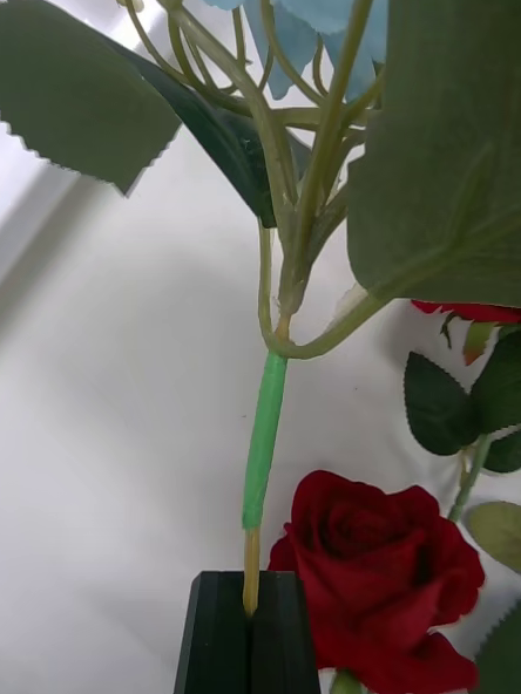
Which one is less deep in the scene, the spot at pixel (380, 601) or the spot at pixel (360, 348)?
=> Checking the spot at pixel (380, 601) against the spot at pixel (360, 348), the one with less depth is the spot at pixel (380, 601).
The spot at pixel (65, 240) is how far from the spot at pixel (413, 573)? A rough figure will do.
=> The real-world distance between the spot at pixel (413, 573) and the spot at pixel (65, 240) is approximately 8 in.
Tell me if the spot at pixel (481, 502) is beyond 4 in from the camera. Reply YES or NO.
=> YES
